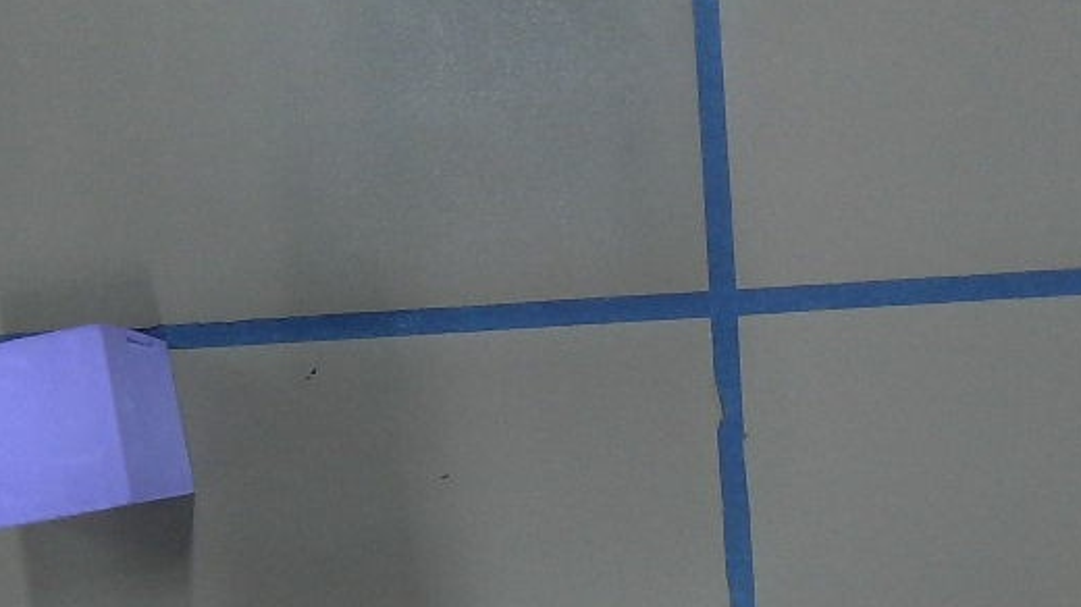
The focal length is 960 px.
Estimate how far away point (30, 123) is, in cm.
37.3
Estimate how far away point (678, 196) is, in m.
0.37
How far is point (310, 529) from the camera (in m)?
0.37
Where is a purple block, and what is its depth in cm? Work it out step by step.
Position in the image: (57, 423)
Endpoints: (42, 335), (74, 513)
Size in pixels = √((74 − 42)² + (513 − 335)²) = 181 px
Physical size ≈ 5.9 cm
Distance = focal length × physical size ÷ size in pixels = 960 × 5.9 ÷ 181 = 31.3 cm
